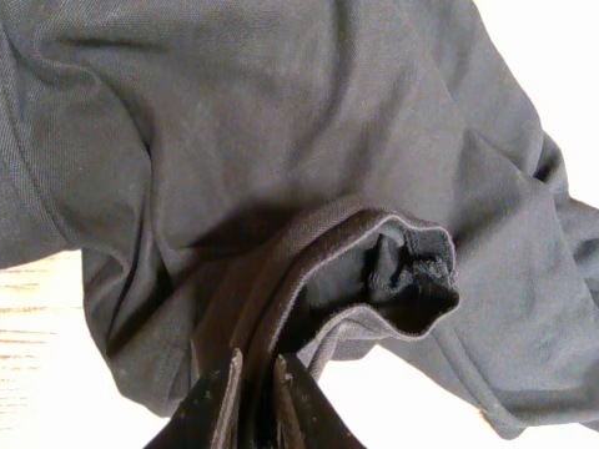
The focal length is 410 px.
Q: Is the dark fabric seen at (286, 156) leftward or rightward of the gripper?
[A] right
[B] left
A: A
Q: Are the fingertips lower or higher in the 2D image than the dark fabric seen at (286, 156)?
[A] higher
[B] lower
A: B
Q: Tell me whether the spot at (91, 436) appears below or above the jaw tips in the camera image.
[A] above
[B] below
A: B
